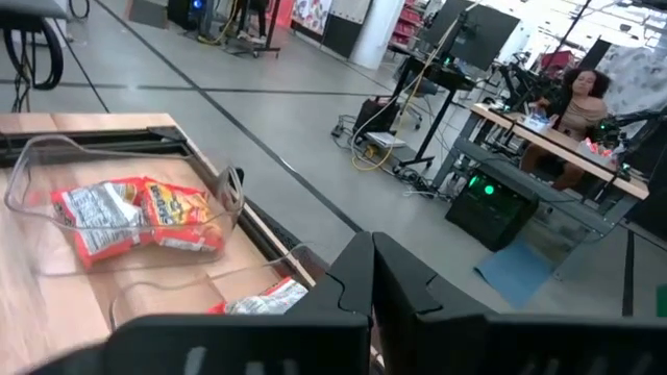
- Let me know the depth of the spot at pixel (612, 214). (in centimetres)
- 231.8 cm
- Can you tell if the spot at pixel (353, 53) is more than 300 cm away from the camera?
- yes
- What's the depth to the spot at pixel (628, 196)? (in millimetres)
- 2247 mm
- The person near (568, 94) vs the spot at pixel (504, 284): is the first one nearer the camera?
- no
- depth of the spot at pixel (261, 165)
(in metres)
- 2.544 m
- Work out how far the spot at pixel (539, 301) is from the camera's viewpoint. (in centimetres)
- 215.4 cm
